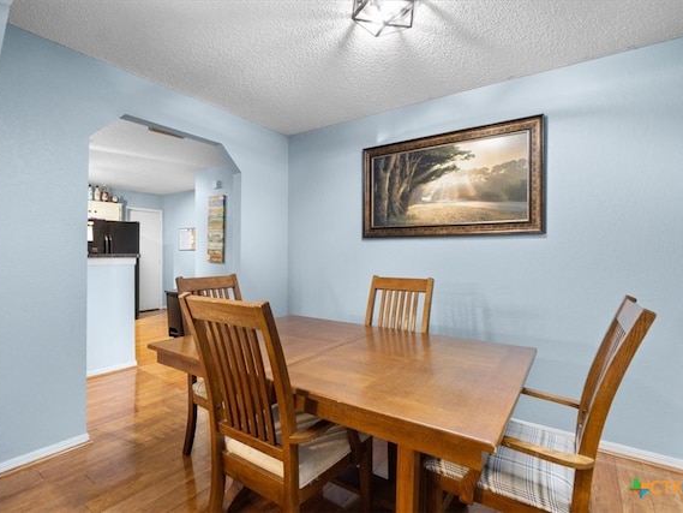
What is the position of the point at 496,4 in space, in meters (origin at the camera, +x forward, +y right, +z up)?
(1.64, 0.75, 1.22)

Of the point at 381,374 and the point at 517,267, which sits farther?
the point at 517,267

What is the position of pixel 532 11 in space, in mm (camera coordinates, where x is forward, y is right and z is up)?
(1689, 953, 1219)

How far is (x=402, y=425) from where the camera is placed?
93cm

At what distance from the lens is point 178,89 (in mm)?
2602

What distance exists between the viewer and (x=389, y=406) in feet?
3.27

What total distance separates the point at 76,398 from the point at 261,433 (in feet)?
5.47

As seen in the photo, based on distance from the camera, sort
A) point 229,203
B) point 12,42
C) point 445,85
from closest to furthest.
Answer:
1. point 12,42
2. point 445,85
3. point 229,203

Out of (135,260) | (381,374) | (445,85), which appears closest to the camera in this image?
(381,374)

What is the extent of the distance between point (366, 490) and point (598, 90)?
2.59 meters

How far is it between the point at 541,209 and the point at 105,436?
3172 millimetres

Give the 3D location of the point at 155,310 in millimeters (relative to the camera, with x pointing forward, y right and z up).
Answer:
(6912, -3712, -1081)

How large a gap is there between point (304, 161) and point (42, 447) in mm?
2866

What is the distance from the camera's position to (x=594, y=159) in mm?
2093

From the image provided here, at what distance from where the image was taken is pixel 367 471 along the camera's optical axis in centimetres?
150

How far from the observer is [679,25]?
1.78 metres

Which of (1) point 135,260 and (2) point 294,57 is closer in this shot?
(2) point 294,57

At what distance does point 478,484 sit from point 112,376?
3379 mm

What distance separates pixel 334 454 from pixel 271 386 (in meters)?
0.38

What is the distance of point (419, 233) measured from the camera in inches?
107

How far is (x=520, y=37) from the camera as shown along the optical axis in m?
1.90

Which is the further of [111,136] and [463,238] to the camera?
[111,136]

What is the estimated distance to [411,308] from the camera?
2.13 meters
